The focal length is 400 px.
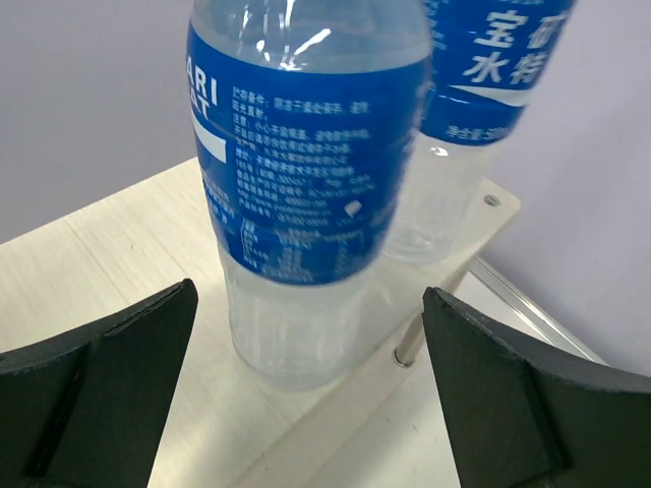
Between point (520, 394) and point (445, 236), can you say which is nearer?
point (520, 394)

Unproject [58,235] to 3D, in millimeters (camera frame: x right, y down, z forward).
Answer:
(-166, -7, 246)

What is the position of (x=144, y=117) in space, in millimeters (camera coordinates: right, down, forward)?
(-169, -122, 374)

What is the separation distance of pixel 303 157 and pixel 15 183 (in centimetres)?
36.6

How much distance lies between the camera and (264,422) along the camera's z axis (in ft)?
0.62

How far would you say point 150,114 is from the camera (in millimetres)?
375

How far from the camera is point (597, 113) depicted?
514 mm

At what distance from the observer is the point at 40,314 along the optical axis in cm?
21.3

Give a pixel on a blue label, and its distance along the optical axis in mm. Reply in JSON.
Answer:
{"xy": [305, 183], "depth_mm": 94}

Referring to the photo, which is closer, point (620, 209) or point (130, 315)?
point (130, 315)

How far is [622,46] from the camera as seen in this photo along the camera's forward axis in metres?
0.47

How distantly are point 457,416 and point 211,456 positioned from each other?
120mm

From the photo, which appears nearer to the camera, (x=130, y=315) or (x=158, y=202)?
(x=130, y=315)

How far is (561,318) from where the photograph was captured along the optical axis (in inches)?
27.17

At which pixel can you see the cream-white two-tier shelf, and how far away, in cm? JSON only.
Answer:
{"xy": [112, 244], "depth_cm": 24.6}

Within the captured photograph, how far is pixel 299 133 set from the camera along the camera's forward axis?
8.5cm

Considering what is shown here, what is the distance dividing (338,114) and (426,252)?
0.605ft

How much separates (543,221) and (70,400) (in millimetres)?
699

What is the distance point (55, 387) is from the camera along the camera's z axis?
2.87 inches
